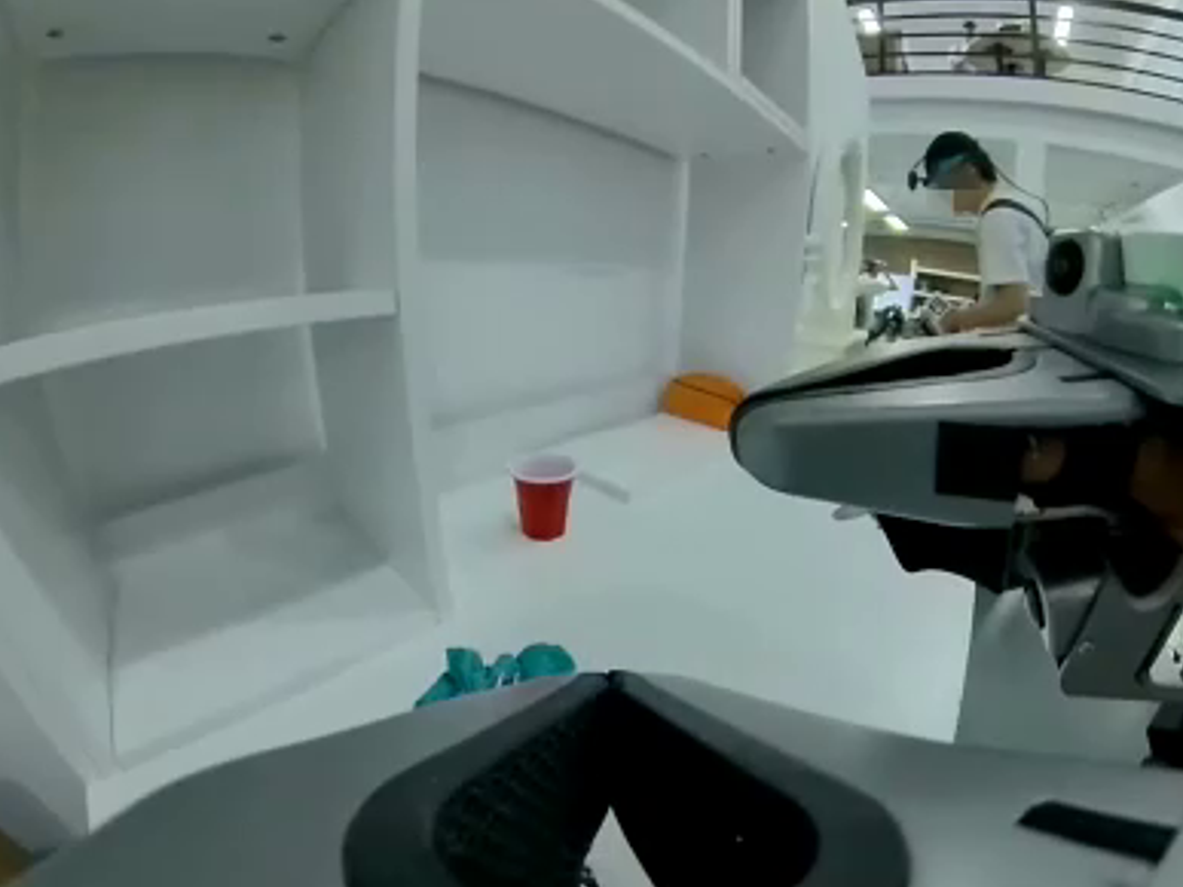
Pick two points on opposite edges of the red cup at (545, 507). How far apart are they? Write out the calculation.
Physical span ≈ 9.3 cm
Edge pixels: (545, 454), (545, 539)
Span in the image = 539 − 454 = 85 px
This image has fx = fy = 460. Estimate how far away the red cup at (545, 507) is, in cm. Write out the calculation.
Depth = focal length × physical span ÷ span in the image = 460 × 9.3 ÷ 85 = 50.3 cm
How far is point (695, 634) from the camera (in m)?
0.36
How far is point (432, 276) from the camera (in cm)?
52.5
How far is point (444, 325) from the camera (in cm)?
55.7
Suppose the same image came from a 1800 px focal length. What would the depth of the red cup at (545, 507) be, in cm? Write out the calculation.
Depth = focal length × physical span ÷ span in the image = 1800 × 9.3 ÷ 85 = 196.9 cm
